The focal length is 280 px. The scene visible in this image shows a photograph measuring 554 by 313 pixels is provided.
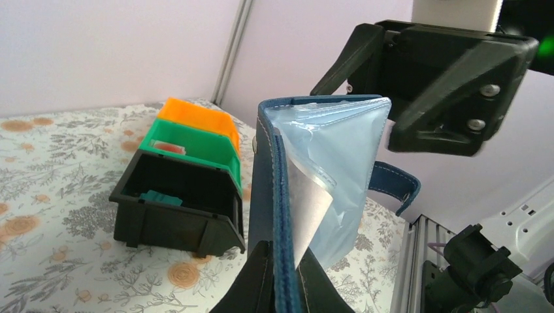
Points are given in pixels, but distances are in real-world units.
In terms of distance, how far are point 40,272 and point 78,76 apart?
408 mm

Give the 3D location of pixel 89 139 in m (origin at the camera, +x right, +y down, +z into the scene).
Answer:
(-0.354, -0.031, 0.526)

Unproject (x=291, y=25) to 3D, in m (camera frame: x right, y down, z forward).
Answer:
(0.037, -0.372, 0.801)

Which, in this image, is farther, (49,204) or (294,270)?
(49,204)

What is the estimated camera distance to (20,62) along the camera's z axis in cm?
47.0

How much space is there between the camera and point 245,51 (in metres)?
0.886

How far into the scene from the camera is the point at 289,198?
2.99 inches

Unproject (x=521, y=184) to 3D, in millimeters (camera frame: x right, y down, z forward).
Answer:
(564, 68, 649)

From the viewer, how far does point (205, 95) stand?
3.034 ft

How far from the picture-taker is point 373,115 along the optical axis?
11.9 centimetres

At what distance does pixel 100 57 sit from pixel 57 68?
0.082 metres

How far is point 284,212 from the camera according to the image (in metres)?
0.068

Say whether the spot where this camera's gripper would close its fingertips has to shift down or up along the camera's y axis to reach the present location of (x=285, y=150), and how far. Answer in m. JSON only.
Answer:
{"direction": "up", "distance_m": 0.036}

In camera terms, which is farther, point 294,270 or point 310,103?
point 310,103

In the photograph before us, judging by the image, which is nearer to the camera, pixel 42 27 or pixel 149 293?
pixel 149 293

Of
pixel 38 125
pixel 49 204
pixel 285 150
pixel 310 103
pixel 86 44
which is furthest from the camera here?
pixel 86 44

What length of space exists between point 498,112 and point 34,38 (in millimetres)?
639

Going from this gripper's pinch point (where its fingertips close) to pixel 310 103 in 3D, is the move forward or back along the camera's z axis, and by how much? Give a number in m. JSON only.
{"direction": "forward", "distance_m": 0.019}

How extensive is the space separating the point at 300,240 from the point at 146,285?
0.336 metres

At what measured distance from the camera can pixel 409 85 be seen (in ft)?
0.643

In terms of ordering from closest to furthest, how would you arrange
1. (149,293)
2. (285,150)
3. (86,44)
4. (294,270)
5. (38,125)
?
(294,270), (285,150), (149,293), (38,125), (86,44)

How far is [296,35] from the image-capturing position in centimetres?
80.1

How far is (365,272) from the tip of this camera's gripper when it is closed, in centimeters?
46.0

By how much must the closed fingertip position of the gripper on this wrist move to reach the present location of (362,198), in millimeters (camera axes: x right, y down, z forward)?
(34, -16, 26)

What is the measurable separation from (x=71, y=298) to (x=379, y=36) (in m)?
0.379

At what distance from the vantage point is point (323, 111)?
0.107m

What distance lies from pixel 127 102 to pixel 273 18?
46.4 centimetres
